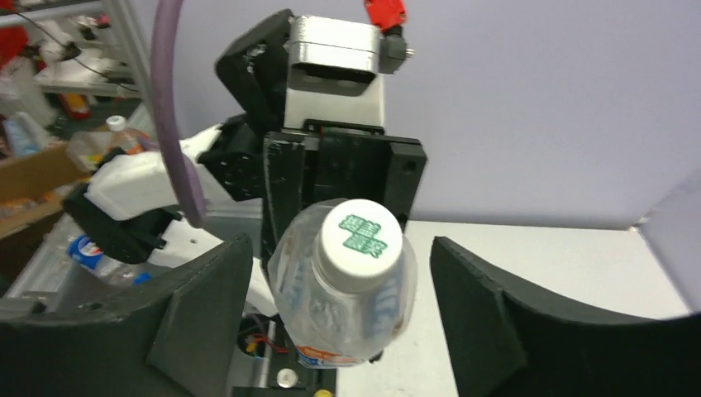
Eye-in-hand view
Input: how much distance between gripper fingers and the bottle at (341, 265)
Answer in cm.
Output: roughly 2.5 centimeters
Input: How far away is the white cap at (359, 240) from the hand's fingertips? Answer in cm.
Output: It's 2.3 centimeters.
